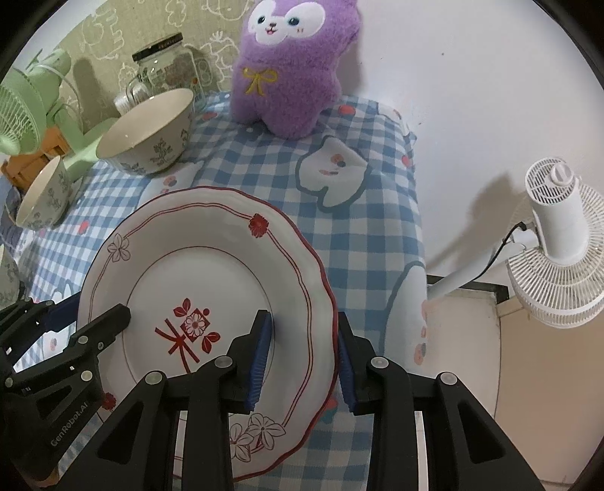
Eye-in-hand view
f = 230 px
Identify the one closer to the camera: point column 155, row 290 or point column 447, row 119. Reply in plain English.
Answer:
Pretty sure it's point column 155, row 290.
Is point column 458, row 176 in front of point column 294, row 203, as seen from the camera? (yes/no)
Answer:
no
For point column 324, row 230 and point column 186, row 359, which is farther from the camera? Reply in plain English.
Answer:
It would be point column 324, row 230.
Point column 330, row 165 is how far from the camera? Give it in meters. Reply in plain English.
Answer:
Point column 330, row 165 sits about 0.210 meters away.
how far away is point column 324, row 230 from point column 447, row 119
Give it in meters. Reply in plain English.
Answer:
Roughly 0.310 meters.
